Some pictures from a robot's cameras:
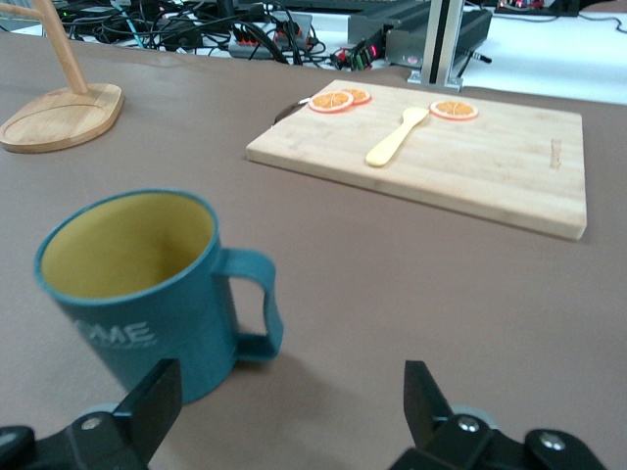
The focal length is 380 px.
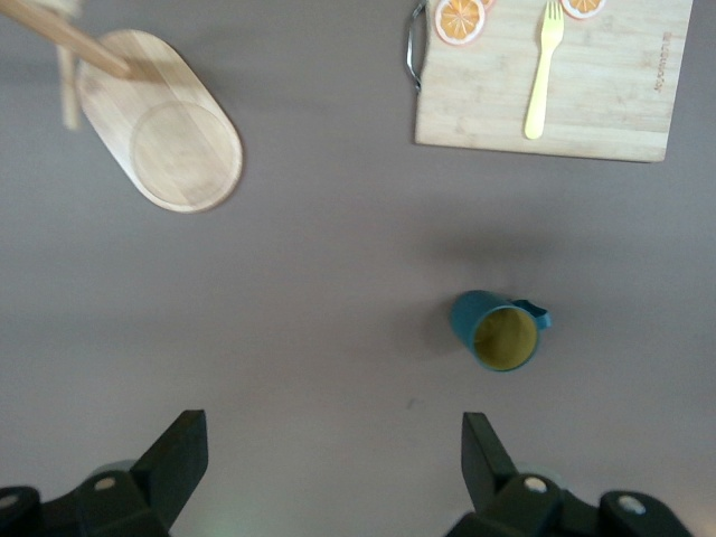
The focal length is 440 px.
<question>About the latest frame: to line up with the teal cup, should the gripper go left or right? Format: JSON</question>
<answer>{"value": "right"}</answer>
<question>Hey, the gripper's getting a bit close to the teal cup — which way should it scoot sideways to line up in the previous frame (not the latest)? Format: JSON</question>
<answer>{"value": "left"}</answer>
